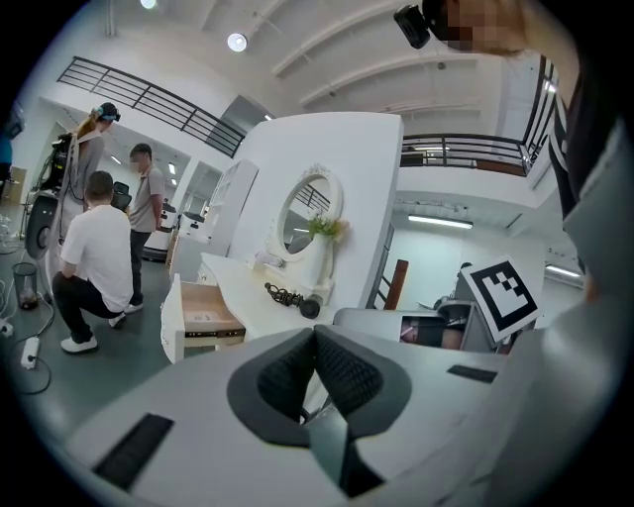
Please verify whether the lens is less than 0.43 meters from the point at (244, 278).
no
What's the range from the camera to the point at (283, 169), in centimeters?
134.2 centimeters
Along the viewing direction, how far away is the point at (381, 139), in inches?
29.8 inches
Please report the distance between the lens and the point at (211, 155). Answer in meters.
2.901 meters
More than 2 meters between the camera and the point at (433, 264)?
yes
